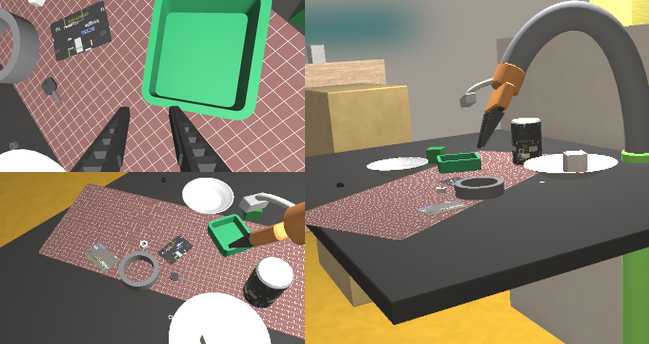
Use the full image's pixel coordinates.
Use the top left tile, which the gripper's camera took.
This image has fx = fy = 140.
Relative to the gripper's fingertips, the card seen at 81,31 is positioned 0.086 m to the left, 0.036 m up and 0.116 m forward.
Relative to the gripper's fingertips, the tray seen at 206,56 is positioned 0.057 m to the right, 0.022 m up and 0.056 m forward.
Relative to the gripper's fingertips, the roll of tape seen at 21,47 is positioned 0.160 m to the left, 0.019 m up and 0.104 m forward.
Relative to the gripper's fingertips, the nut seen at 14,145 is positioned 0.193 m to the left, 0.107 m down and 0.060 m forward.
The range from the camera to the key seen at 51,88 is 0.190 m.
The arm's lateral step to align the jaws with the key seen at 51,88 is 0.131 m to the left.
